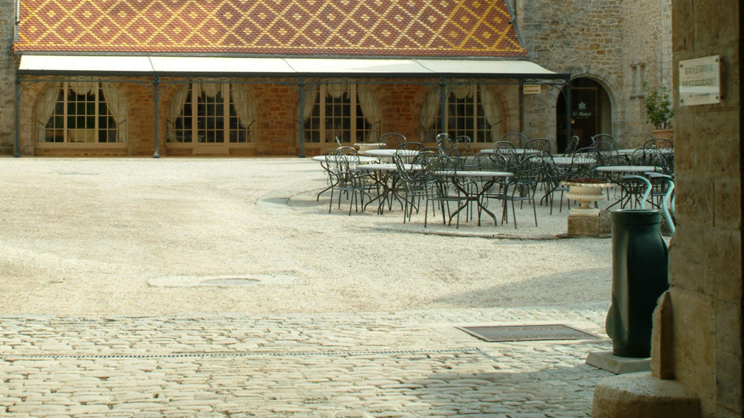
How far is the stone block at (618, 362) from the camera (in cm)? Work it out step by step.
Endpoints: (586, 357), (650, 368)
Actual size ≈ 32.3 cm
Apparent size = sqrt((650 - 586)^2 + (368 - 357)^2) = 65 px
Focal length ≈ 1100 px
Distance from the camera = focal length * actual size / apparent size = 1100 * 32.3 / 65 = 546.6 cm
